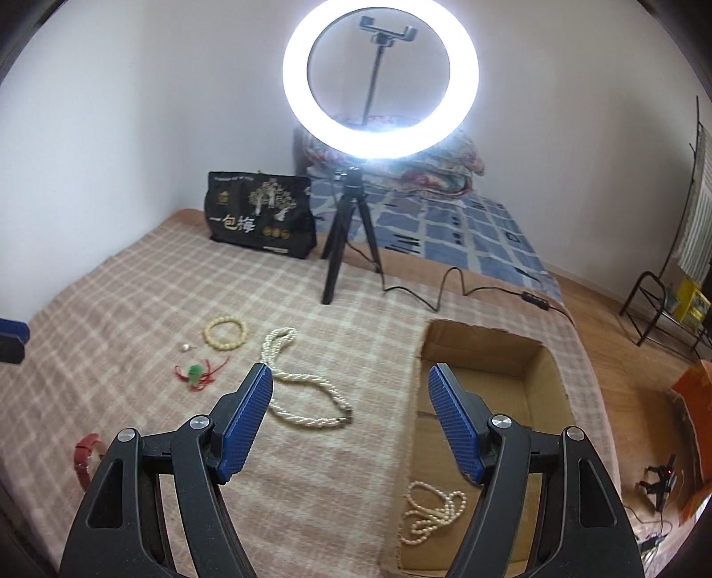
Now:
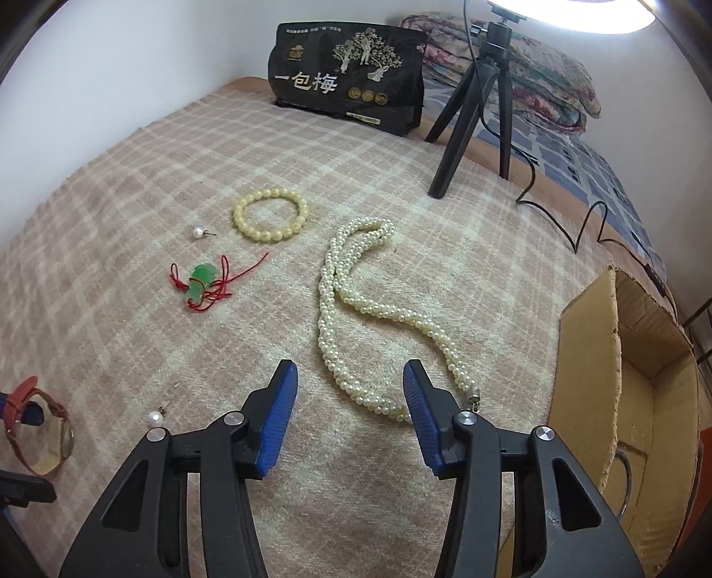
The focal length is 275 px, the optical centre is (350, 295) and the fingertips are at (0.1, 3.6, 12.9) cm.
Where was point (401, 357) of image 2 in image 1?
[306, 398]
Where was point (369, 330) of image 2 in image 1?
[288, 387]
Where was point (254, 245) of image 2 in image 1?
[221, 352]
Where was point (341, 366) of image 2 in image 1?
[276, 405]
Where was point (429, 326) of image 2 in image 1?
[319, 380]
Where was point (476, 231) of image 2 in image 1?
[350, 321]
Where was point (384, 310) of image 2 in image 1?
[295, 377]
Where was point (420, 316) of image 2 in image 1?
[315, 376]
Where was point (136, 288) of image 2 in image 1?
[154, 381]
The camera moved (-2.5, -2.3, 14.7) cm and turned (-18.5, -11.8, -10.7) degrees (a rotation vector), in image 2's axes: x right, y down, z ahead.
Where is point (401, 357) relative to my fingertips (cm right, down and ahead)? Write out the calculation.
In image 1: (306, 398)
Lens distortion: too large to triangulate
Depth: about 14.3 cm
Right of the camera = (x - centre x) * depth / focal length = (401 - 350) * 14.3 / 275 = 2.7 cm
Down from the camera = (y - centre y) * depth / focal length = (357 - 295) * 14.3 / 275 = 3.2 cm
From the fingertips = (right, down, depth) - fingertips = (2.7, 3.2, 14.3) - (0.1, 3.6, 12.9) = (2.6, -0.4, 1.4) cm
Between the fingers? maybe
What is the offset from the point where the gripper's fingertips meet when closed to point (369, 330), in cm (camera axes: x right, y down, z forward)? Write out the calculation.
In image 1: (288, 387)
Lens distortion: too large to triangulate
Depth: about 15.1 cm
Right of the camera = (x - centre x) * depth / focal length = (369 - 350) * 15.1 / 275 = 1.0 cm
Down from the camera = (y - centre y) * depth / focal length = (330 - 295) * 15.1 / 275 = 1.9 cm
From the fingertips = (right, down, depth) - fingertips = (1.0, 1.9, 15.1) - (0.1, 3.6, 12.9) = (0.9, -1.7, 2.2) cm
Between the fingers? no
